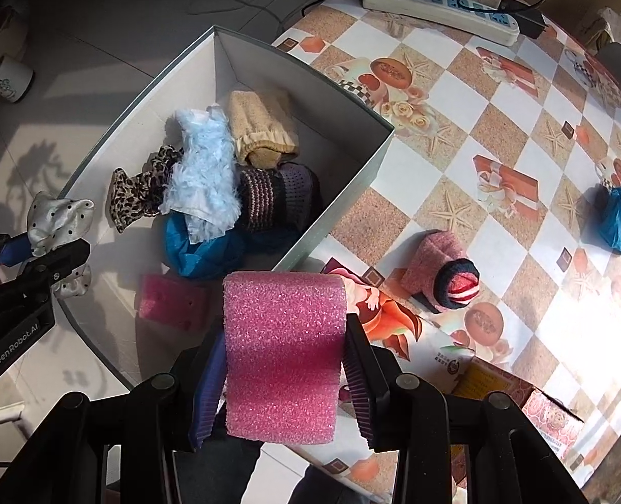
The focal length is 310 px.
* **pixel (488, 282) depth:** 290 millimeters
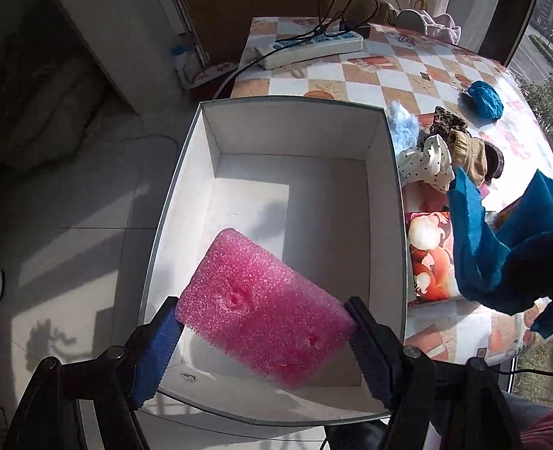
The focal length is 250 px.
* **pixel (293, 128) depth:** 284 millimeters
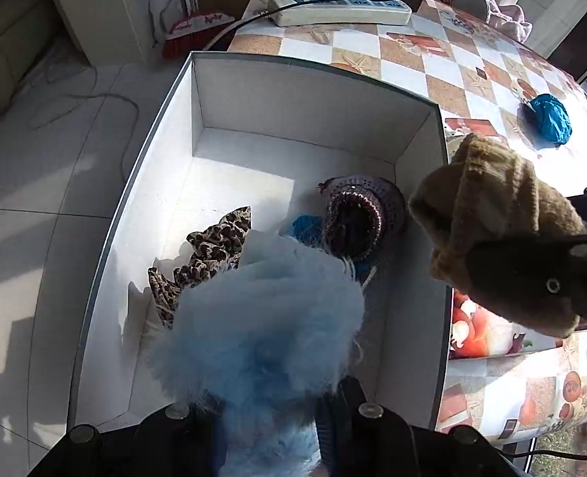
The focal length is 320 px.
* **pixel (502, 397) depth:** 248 millimeters
